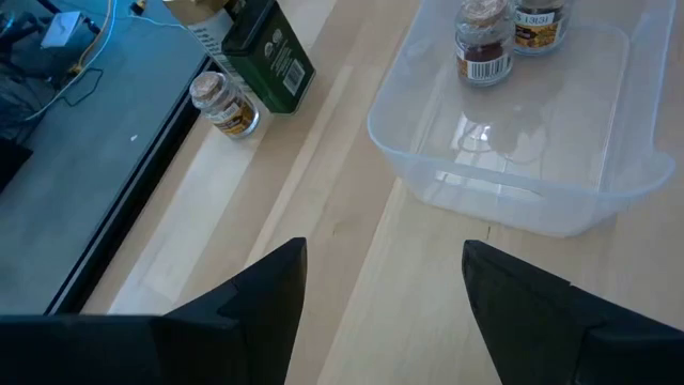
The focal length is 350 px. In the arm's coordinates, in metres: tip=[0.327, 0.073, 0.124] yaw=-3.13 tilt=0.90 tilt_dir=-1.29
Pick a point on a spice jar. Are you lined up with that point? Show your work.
Spice jar: pixel (485, 27)
Going straight down, the gripper lands at: (429, 322)
Gap right in the image ≈ 0.066 m
Gap up in the image ≈ 0.173 m
Image right, in the arm's axes = (cos(yaw), sin(yaw)) = (cos(-3.13), sin(-3.13)) = (-1.000, -0.012)
Image up, in the arm's axes = (-sin(yaw), cos(yaw)) = (0.012, -1.000)
Move = gap right · image right + gap up · image up = 0.066 · (-1.000, -0.012) + 0.173 · (0.012, -1.000) = (-0.064, -0.174) m
New position = tip + move = (0.327, 0.073) + (-0.064, -0.174) = (0.263, -0.101) m
Distance to move = √((-0.064)² + (-0.174)²) = 0.185 m
Lined up (within 0.02 m)? 0.185 ≥ 0.02, so no
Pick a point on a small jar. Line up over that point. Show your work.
Small jar: pixel (542, 15)
Going straight down, the gripper lands at: (429, 322)
Gap right in the image ≈ 0.107 m
Gap up in the image ≈ 0.190 m
Image right, in the arm's axes = (cos(yaw), sin(yaw)) = (cos(-3.13), sin(-3.13)) = (-1.000, -0.012)
Image up, in the arm's axes = (-sin(yaw), cos(yaw)) = (0.012, -1.000)
Move = gap right · image right + gap up · image up = 0.107 · (-1.000, -0.012) + 0.190 · (0.012, -1.000) = (-0.105, -0.191) m
New position = tip + move = (0.327, 0.073) + (-0.105, -0.191) = (0.222, -0.118) m
Distance to move = √((-0.105)² + (-0.191)²) = 0.218 m
Lined up to begin with (within 0.02 m)? 0.218 ≥ 0.02, so no
